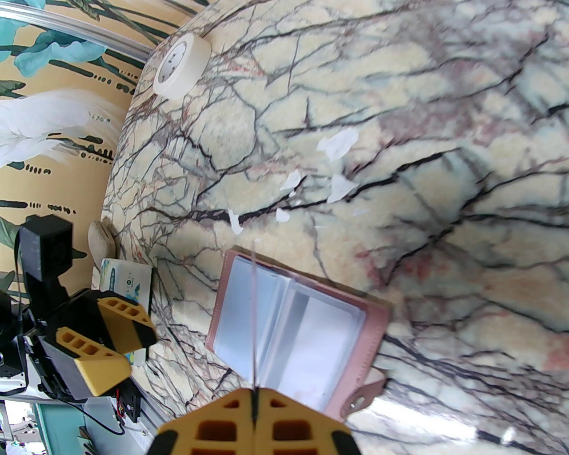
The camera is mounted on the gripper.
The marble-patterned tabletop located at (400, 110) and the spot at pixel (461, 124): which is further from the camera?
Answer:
the marble-patterned tabletop located at (400, 110)
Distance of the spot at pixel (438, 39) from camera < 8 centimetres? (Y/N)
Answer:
N
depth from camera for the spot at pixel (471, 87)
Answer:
approx. 14.1 centimetres
